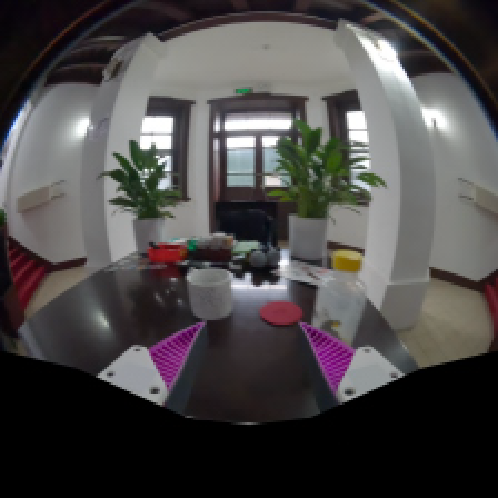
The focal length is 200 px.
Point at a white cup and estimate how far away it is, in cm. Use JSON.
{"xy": [210, 292], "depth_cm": 34.4}
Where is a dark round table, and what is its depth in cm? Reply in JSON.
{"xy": [134, 312], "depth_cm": 36.2}
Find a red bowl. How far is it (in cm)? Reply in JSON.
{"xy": [167, 254], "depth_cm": 66.2}
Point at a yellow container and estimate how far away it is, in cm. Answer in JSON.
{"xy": [347, 261], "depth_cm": 20.5}
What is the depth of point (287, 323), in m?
0.347
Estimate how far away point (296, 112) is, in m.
2.984
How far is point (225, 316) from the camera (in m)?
0.376
